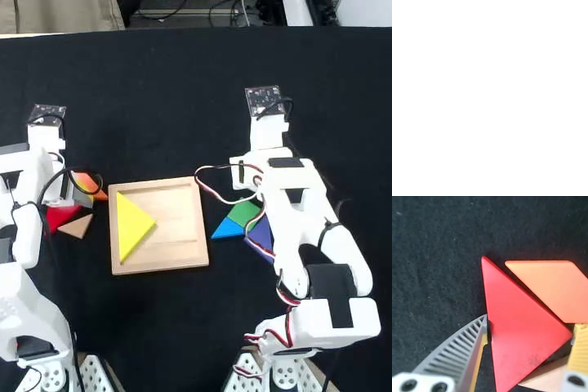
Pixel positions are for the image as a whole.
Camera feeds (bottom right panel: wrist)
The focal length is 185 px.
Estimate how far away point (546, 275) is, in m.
0.097
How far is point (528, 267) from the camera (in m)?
0.096
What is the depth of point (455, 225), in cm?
9.2
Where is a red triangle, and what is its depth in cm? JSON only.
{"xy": [516, 335], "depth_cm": 10.5}
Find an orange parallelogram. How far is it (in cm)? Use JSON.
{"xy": [565, 290], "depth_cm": 9.9}
